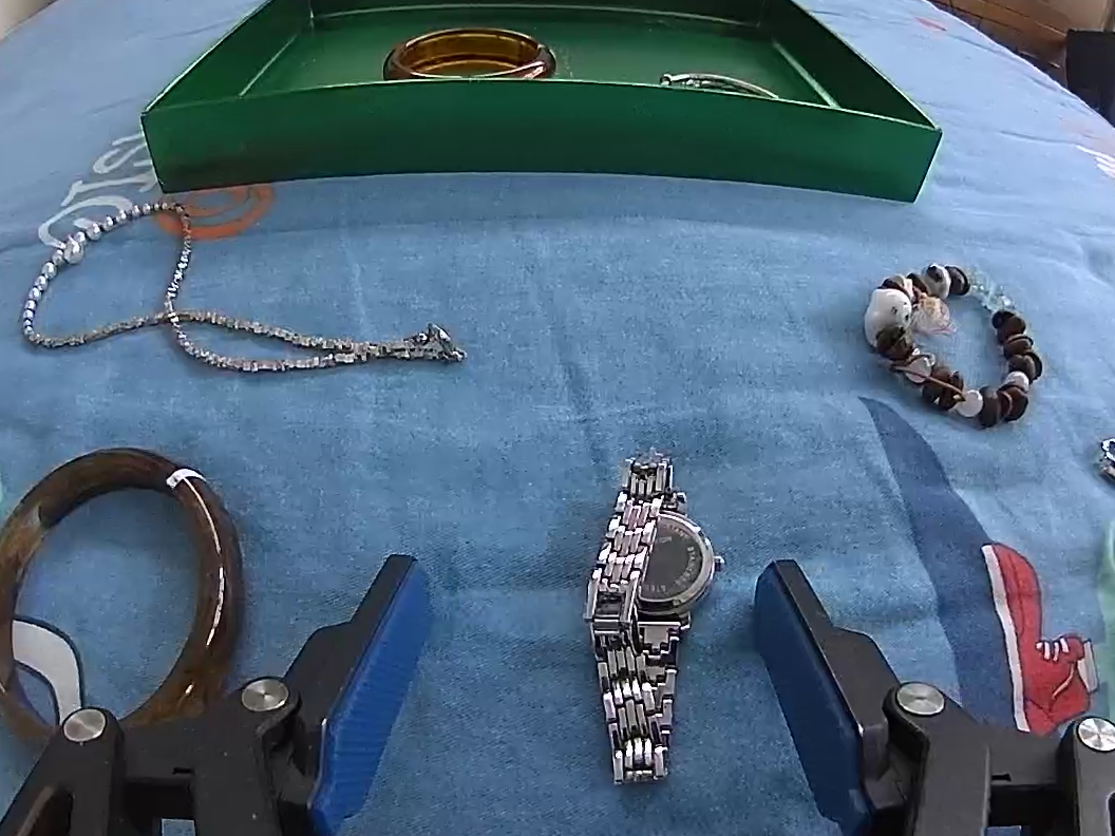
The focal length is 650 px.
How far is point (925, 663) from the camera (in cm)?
11.6
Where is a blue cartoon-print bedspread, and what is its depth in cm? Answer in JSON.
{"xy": [616, 314], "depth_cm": 17.1}
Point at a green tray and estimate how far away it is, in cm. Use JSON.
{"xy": [293, 94], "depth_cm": 18.4}
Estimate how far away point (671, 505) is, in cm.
13.3
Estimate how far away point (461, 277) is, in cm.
17.7
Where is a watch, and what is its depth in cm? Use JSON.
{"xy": [657, 562], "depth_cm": 12.4}
